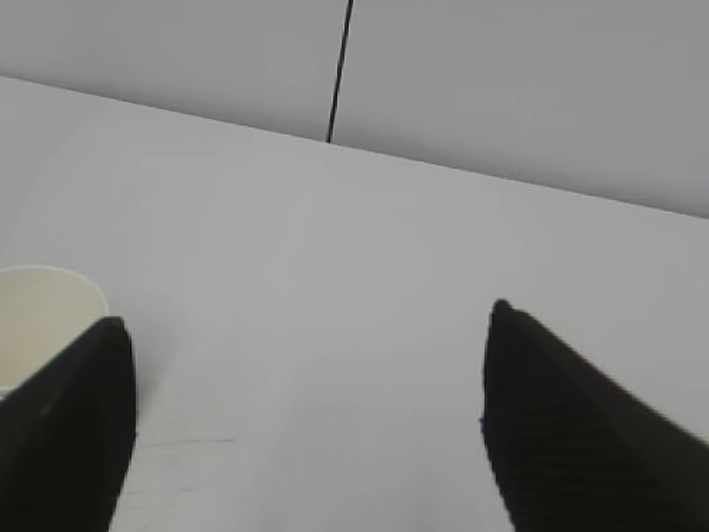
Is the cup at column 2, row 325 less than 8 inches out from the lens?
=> no
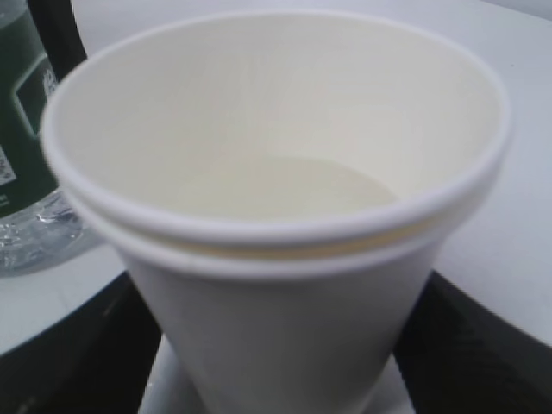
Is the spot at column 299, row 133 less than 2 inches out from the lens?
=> no
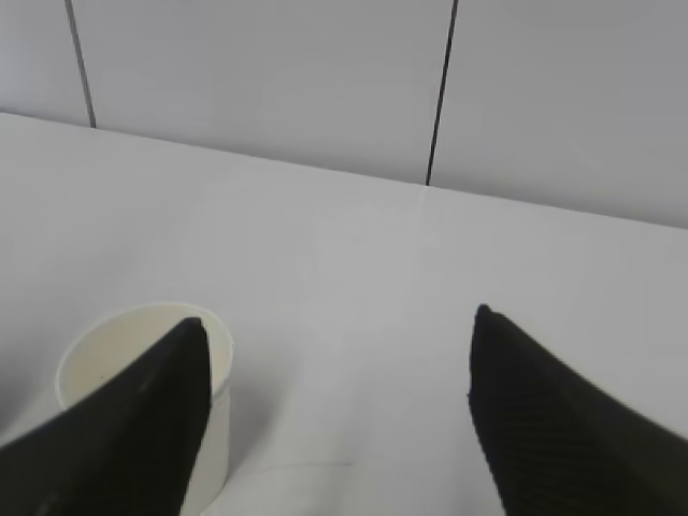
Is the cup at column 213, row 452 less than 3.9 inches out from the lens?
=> no
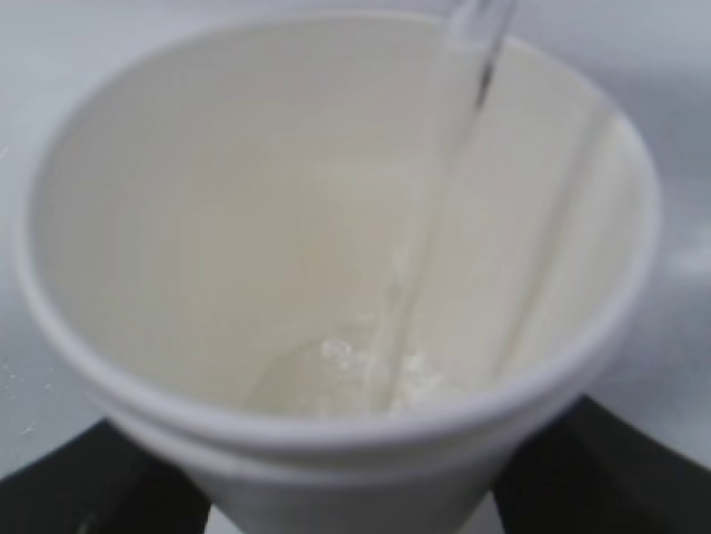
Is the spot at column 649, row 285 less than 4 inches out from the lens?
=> no
